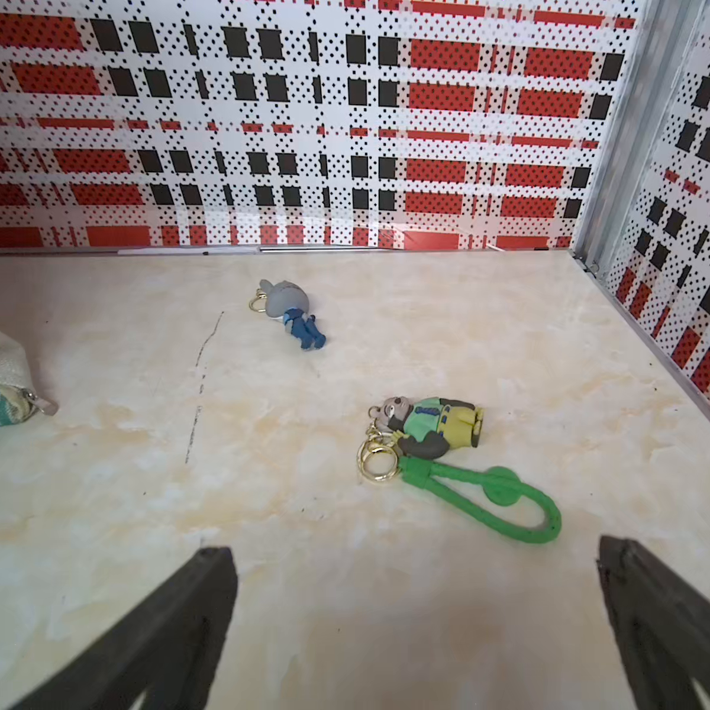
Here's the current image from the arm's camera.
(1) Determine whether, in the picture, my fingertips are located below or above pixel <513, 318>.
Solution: In the picture, the fingertips are below pixel <513, 318>.
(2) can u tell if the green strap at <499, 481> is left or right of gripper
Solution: For the green strap at <499, 481>, it's right.
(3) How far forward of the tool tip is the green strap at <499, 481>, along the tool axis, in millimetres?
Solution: Approx. 113 mm.
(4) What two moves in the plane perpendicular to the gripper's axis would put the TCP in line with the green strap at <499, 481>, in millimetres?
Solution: It's 48 mm right and 80 mm down in the gripper's frame.
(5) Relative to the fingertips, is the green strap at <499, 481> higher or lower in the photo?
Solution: In the photo, the green strap at <499, 481> appears higher than the fingertips.
